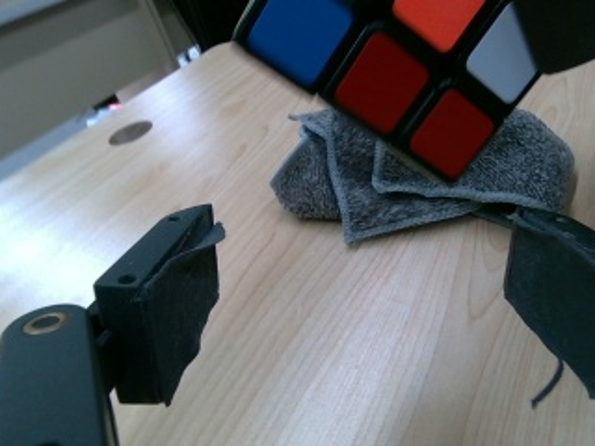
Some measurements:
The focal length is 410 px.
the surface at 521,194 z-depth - 21.2 centimeters
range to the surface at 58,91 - 149.0 centimeters
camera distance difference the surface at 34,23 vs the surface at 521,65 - 131.0 centimeters
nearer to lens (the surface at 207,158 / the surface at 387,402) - the surface at 387,402
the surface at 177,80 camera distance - 53.9 centimeters
